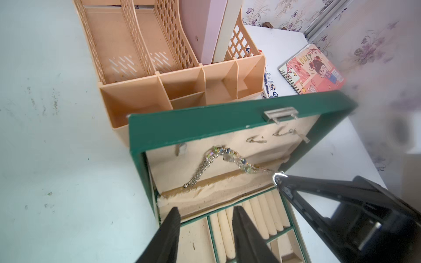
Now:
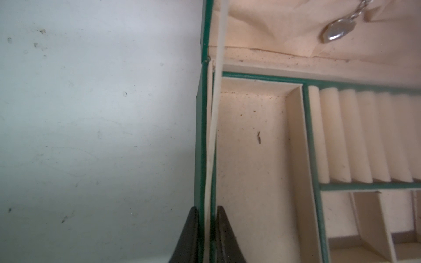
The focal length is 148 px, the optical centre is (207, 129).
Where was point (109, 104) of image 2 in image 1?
[102, 234]
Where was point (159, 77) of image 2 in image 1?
[133, 205]
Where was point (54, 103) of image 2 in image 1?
[65, 245]
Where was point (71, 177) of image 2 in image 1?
out of view
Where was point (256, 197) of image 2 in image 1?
out of view
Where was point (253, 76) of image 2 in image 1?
[183, 216]
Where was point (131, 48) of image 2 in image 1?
[113, 190]
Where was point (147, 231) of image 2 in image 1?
out of view
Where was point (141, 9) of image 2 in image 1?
[117, 160]
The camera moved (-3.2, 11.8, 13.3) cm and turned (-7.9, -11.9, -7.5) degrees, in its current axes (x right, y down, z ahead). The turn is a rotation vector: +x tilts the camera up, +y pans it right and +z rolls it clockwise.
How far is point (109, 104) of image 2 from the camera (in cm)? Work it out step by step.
Match in image 1: (102, 234)
Lens distortion: small, but non-square pixels can throw off triangulation
Depth by eye ≈ 13.7 cm
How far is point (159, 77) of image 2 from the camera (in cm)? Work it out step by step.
Match in image 1: (133, 205)
Lens distortion: small, but non-square pixels can throw off triangulation
Depth by eye ≈ 14.9 cm
